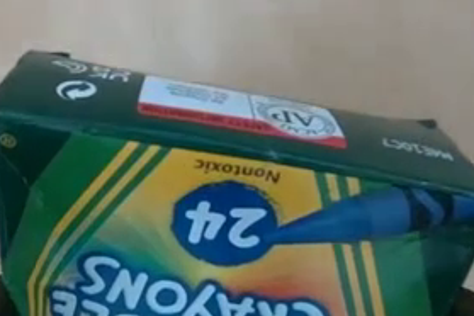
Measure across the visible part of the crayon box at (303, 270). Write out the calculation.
Real size ≈ 6.7 cm
Edges: (2, 270), (468, 270)
Size in pixels = 468 − 2 = 466 px
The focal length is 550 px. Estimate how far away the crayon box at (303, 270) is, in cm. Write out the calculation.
Depth = focal length × real size ÷ size in pixels = 550 × 6.7 ÷ 466 = 7.9 cm
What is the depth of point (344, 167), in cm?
7.2
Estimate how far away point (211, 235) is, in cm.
7.8
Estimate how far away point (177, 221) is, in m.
0.077
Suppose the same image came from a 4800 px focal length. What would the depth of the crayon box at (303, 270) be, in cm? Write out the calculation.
Depth = focal length × real size ÷ size in pixels = 4800 × 6.7 ÷ 466 = 69.0 cm
